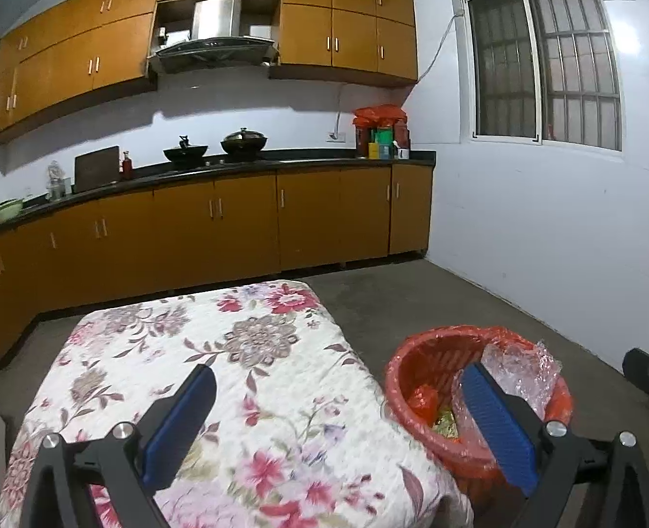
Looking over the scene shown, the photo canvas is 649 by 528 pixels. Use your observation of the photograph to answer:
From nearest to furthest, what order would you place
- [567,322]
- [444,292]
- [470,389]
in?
[470,389]
[567,322]
[444,292]

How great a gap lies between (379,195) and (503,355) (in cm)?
175.3

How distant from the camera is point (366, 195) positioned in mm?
1979

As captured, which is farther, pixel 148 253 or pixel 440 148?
pixel 440 148

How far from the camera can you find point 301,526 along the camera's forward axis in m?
0.184

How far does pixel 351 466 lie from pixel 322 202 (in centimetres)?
175.3

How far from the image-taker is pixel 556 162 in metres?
1.127

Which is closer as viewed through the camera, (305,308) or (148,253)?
(305,308)

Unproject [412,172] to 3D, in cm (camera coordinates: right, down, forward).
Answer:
(62.9, -67.1, 203.4)

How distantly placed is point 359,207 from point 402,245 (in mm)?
482

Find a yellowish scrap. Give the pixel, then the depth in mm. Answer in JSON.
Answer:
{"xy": [444, 420], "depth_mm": 467}

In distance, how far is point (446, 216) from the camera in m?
2.031

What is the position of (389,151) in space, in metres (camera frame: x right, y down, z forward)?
(0.496, -0.883, 2.193)

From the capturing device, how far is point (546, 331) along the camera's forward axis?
48.83 inches

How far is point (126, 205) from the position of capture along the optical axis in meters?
1.473

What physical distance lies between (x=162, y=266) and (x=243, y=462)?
1688 mm

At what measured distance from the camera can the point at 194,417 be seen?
88 mm

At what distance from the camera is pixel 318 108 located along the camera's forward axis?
7.253 ft
